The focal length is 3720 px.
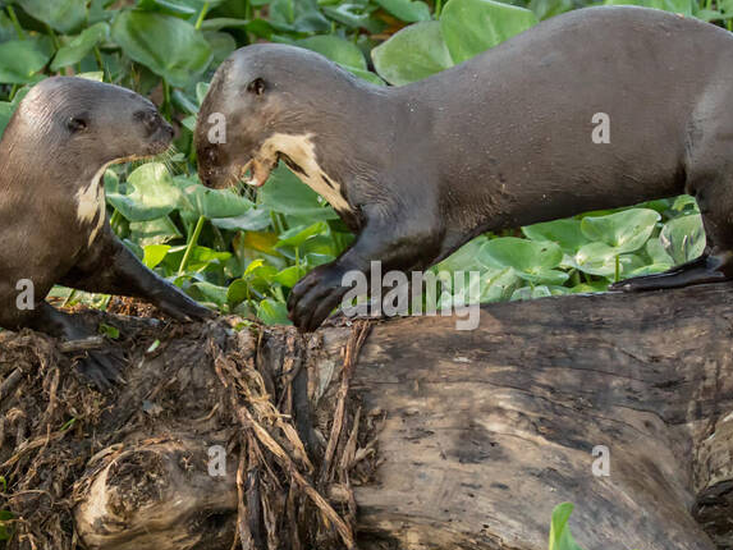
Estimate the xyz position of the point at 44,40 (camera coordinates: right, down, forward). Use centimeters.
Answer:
(-88, -64, 1021)

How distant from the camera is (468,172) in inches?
241

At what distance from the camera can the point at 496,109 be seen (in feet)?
20.1

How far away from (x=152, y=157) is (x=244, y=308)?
1.83 metres

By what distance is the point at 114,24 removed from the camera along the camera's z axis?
9.62 m

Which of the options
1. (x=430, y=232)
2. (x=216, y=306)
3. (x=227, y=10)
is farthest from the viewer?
(x=227, y=10)

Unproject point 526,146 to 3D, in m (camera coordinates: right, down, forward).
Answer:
(0.26, -0.21, 6.09)

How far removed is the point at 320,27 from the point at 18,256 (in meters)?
4.26

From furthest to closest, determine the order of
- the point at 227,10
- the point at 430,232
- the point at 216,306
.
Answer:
1. the point at 227,10
2. the point at 216,306
3. the point at 430,232

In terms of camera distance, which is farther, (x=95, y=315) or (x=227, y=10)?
(x=227, y=10)

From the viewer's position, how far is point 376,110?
616 cm

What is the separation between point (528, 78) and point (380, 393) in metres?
0.67

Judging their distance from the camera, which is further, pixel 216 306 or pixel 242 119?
pixel 216 306

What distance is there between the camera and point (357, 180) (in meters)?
6.09

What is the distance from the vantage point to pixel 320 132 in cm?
612

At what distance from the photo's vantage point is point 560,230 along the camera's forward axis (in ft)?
26.0

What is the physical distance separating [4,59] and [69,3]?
0.31 meters

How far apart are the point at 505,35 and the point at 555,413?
5.48ft

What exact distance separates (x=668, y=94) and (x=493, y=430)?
66 cm

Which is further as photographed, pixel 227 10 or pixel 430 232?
pixel 227 10

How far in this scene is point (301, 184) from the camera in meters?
8.14

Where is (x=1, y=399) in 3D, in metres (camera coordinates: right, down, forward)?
(-0.65, 0.22, 6.59)

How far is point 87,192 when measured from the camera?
20.1 ft
